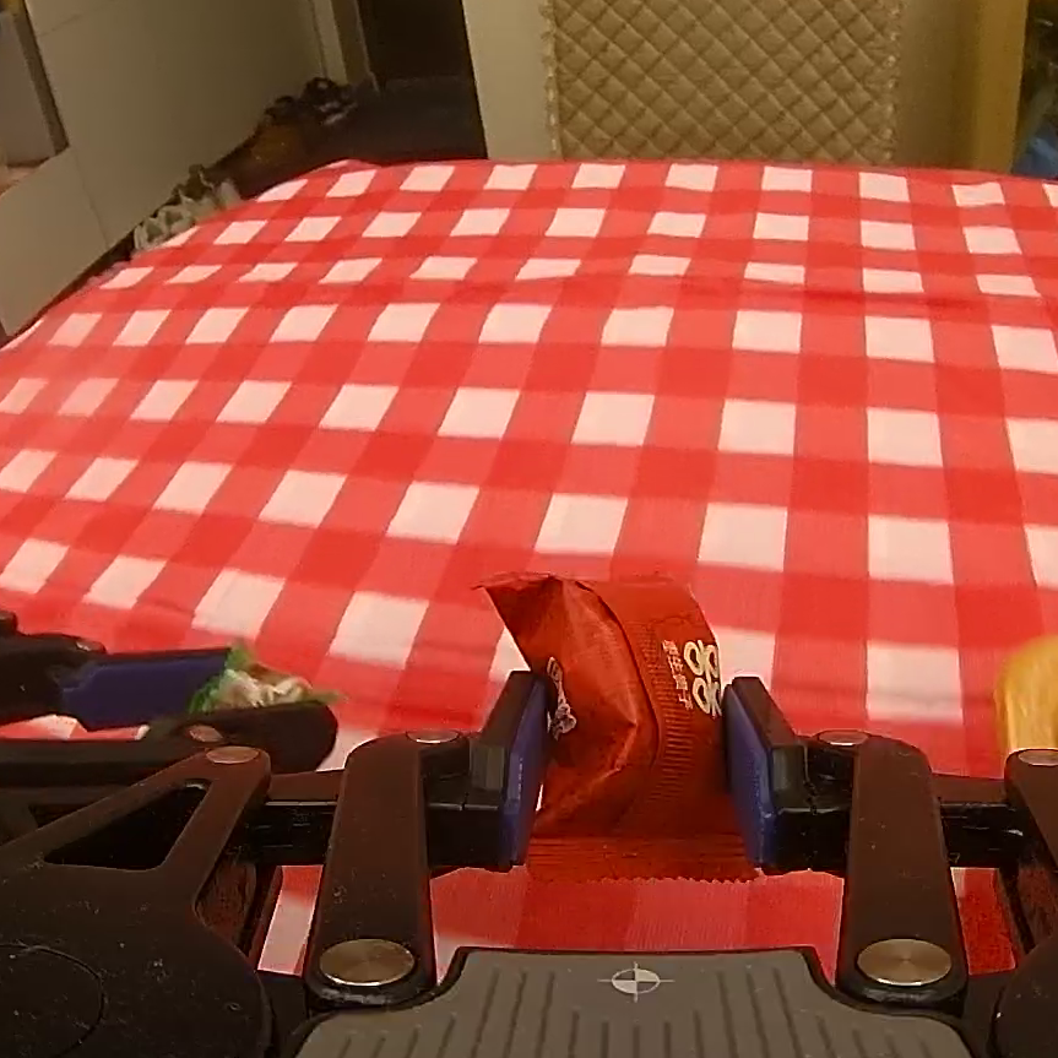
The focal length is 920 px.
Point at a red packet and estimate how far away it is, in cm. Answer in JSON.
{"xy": [633, 795], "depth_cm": 12.4}
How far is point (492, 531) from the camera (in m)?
0.311
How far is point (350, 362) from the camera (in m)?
0.395
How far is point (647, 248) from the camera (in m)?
0.448
